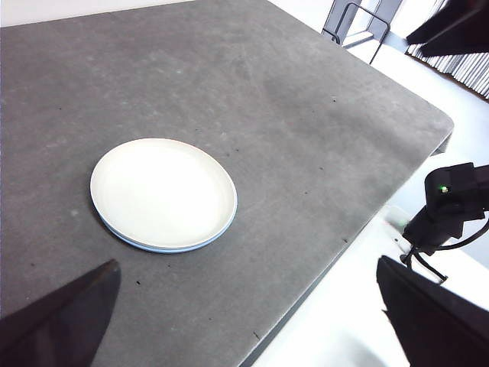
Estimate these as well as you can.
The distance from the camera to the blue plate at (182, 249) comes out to 47 centimetres.
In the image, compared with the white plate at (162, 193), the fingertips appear lower.
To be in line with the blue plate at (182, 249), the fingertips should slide 9 centimetres left.
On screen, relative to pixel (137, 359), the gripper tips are higher.
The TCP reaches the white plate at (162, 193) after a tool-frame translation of 14 centimetres left, 13 centimetres down and 39 centimetres forward.
